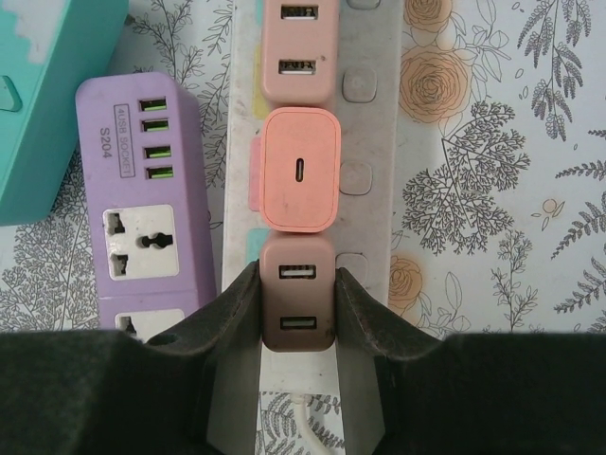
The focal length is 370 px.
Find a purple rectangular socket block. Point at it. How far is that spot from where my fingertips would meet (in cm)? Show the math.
Where the fingertips would meet: pixel (300, 274), depth ≈ 14.9 cm
Purple rectangular socket block: pixel (137, 118), depth ≈ 17.1 cm
Forward = object depth − fingertip depth = 17.1 − 14.9 = 2.2 cm
Right of the fingertips ≈ -7.5 cm
Down from the fingertips ≈ -6.9 cm
Distance = √(forward² + right² + down²) = √(2.2² + (-7.5)² + (-6.9)²) = 10.4 cm
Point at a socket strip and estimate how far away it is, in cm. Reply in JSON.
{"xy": [371, 23], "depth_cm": 16.3}
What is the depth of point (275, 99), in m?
0.124
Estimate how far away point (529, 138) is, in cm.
19.7
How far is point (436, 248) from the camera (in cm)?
20.1
